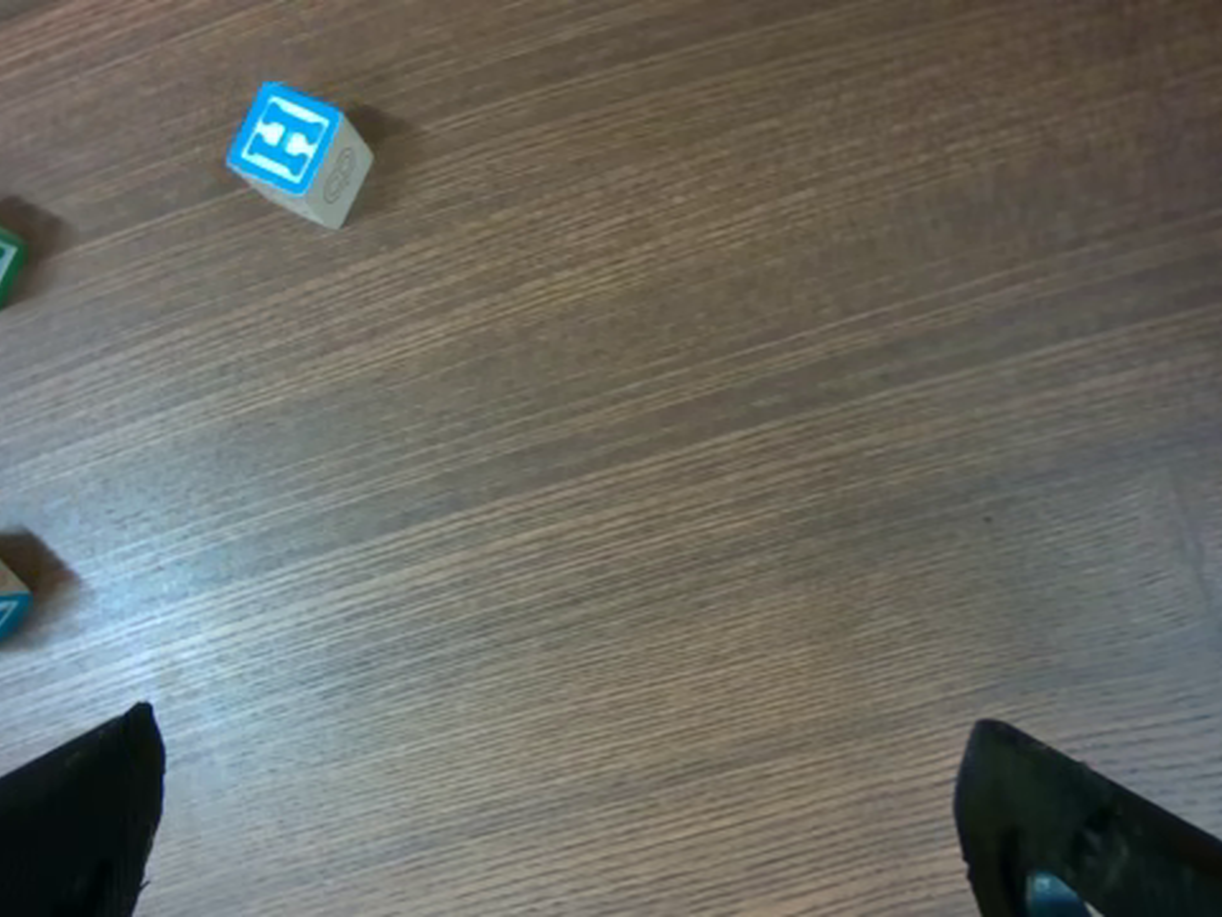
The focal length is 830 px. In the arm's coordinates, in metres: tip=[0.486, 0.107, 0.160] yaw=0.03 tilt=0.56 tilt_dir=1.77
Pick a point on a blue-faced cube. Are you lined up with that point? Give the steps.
Blue-faced cube: pixel (299, 154)
Where the gripper would land: (617, 629)
Offset right in the image ~ -0.098 m
Offset up in the image ~ 0.148 m
Image right, in the arm's axes = (cos(yaw), sin(yaw)) = (cos(0.03), sin(0.03)) = (1.000, 0.030)
Image up, in the arm's axes = (-sin(yaw), cos(yaw)) = (-0.030, 1.000)
Move = offset right * image right + offset up * image up = -0.098 * (1.000, 0.030) + 0.148 * (-0.030, 1.000) = (-0.102, 0.145) m
New position = tip + move = (0.486, 0.107) + (-0.102, 0.145) = (0.384, 0.252) m
Length of the move = sqrt((-0.102)**2 + 0.145**2) = 0.177 m
Lined up (within 0.02 m)? 0.177 >= 0.02, so no
